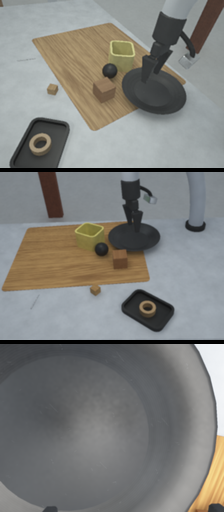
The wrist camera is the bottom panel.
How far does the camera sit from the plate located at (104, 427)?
17.9 cm
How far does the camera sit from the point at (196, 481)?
18.3 cm
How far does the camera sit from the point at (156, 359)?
15.9 cm
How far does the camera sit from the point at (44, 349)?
15.5 cm
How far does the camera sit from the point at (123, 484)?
19.6 cm
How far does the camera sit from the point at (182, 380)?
16.3 cm
